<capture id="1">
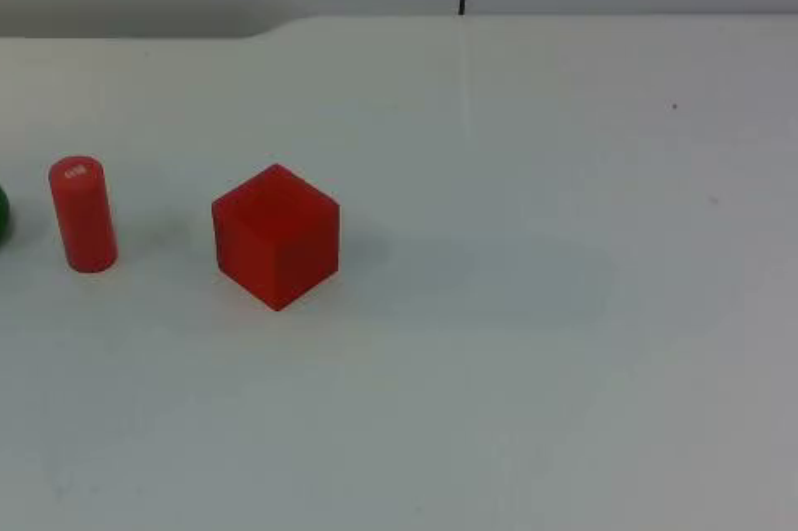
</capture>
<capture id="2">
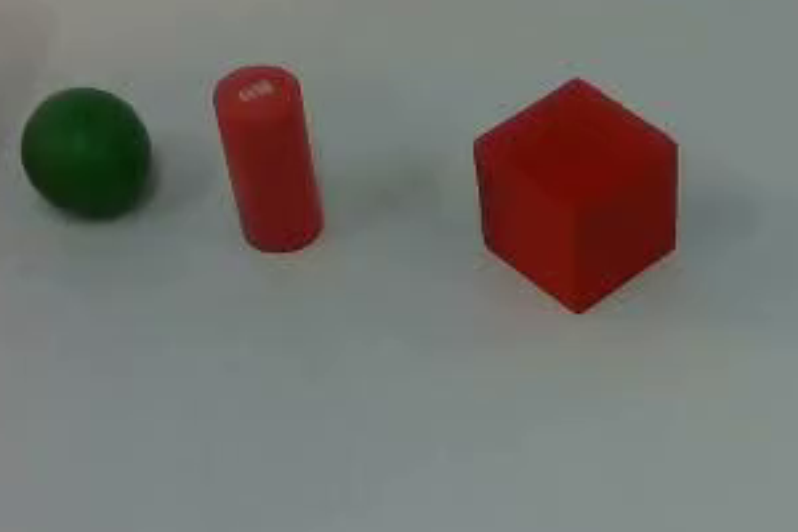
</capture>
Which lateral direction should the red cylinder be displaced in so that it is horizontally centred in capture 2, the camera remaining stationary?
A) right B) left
A
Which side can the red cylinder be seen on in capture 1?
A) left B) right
A
